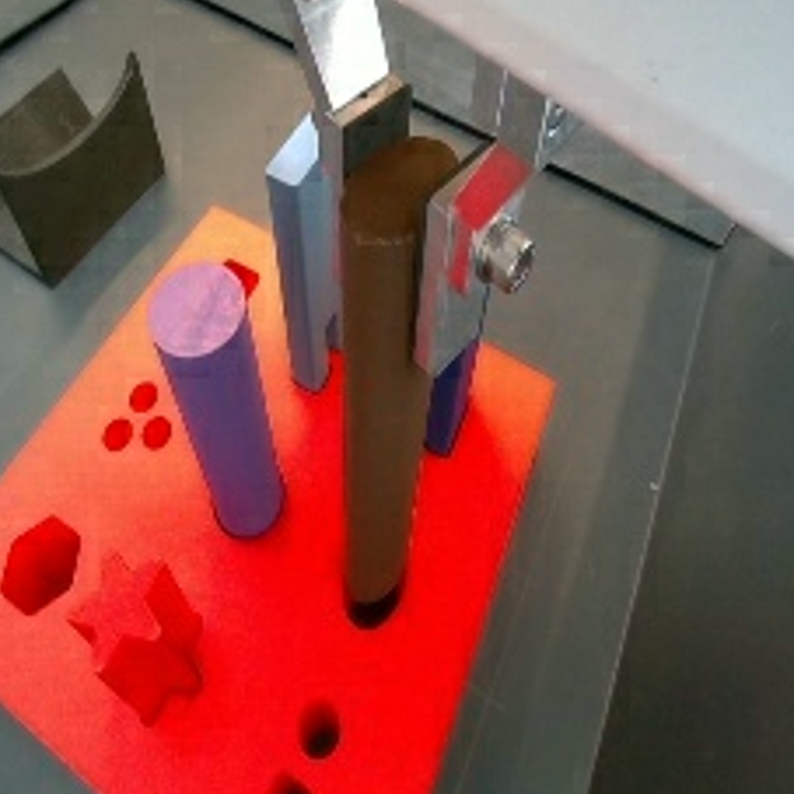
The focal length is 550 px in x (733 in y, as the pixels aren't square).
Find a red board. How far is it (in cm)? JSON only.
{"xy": [302, 711], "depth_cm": 22.3}
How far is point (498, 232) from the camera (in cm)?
10.5
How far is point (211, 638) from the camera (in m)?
0.235
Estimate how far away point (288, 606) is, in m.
0.242
